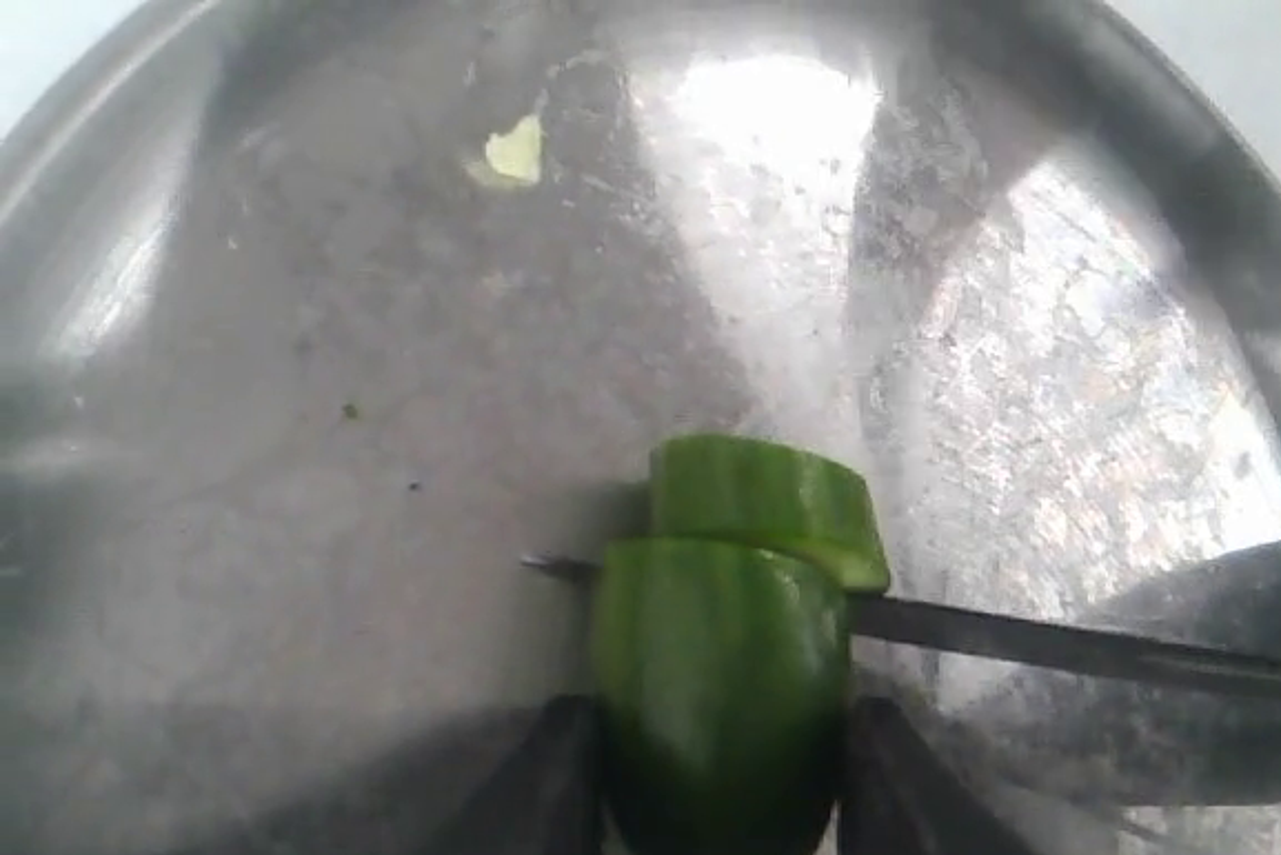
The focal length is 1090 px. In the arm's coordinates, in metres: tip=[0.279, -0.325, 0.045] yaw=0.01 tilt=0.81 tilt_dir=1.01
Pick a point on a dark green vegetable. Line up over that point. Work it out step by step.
Dark green vegetable: pixel (722, 711)
Going straight down, the gripper lands at: (723, 776)
Error right in the picture ≈ -0.007 m
Error up in the picture ≈ 0.005 m
Picture right, in the arm's axes = (cos(yaw), sin(yaw)) = (cos(0.01), sin(0.01)) = (1.000, 0.010)
Picture up, in the arm's axes = (-sin(yaw), cos(yaw)) = (-0.010, 1.000)
Move = error right * picture right + error up * picture up = -0.007 * (1.000, 0.010) + 0.005 * (-0.010, 1.000) = (-0.007, 0.005) m
Target = tip + move = (0.279, -0.325) + (-0.007, 0.005) = (0.272, -0.320) m
Distance to move = sqrt((-0.007)^2 + 0.005^2) = 0.009 m
Lined up to begin with (within 0.02 m)? 0.009 < 0.02, so yes
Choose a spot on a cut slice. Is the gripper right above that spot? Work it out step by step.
Cut slice: pixel (767, 500)
Going straight down, the gripper lands at: (723, 776)
Error right in the picture ≈ -0.002 m
Error up in the picture ≈ 0.028 m
Picture right, in the arm's axes = (cos(yaw), sin(yaw)) = (cos(0.01), sin(0.01)) = (1.000, 0.010)
Picture up, in the arm's axes = (-sin(yaw), cos(yaw)) = (-0.010, 1.000)
Move = error right * picture right + error up * picture up = -0.002 * (1.000, 0.010) + 0.028 * (-0.010, 1.000) = (-0.002, 0.028) m
Target = tip + move = (0.279, -0.325) + (-0.002, 0.028) = (0.277, -0.297) m
Distance to move = sqrt((-0.002)^2 + 0.028^2) = 0.028 m
Lined up (within 0.02 m)? 0.028 >= 0.02, so no
